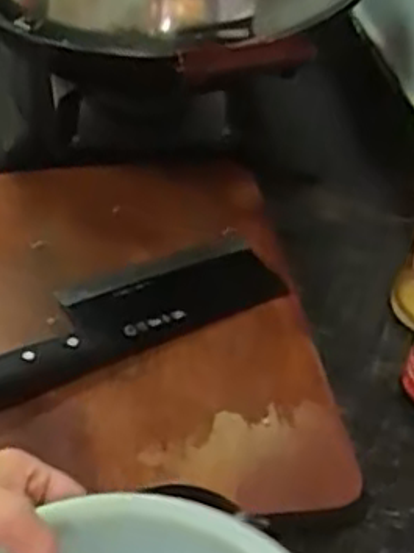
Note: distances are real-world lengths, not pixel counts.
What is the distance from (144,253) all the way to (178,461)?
209mm

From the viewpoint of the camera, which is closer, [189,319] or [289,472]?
[289,472]

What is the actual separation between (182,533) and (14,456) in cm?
9.6

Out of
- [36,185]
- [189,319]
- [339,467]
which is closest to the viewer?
[339,467]

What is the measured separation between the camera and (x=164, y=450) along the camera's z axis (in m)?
0.607

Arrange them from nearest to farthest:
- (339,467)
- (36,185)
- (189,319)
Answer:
(339,467), (189,319), (36,185)

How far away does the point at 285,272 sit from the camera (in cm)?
76.0

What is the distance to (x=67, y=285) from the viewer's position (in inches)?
27.79

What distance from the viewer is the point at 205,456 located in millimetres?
622

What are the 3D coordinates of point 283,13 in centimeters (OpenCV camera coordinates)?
(6.6, -23.1, 80.0)

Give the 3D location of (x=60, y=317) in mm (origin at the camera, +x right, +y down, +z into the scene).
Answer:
(-116, 33, 684)

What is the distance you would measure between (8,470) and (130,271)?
1.017 ft

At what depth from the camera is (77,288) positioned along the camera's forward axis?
702 millimetres

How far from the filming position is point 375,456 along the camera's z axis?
0.665m

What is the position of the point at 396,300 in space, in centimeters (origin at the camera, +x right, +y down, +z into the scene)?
(15.8, 2.1, 75.3)

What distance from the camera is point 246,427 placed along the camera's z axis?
0.635 m

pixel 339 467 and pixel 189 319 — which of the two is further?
pixel 189 319

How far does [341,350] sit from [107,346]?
0.660ft

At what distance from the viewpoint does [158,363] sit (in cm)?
66.4

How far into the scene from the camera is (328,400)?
0.657 m

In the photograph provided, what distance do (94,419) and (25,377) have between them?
0.192ft

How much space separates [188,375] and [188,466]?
75 mm
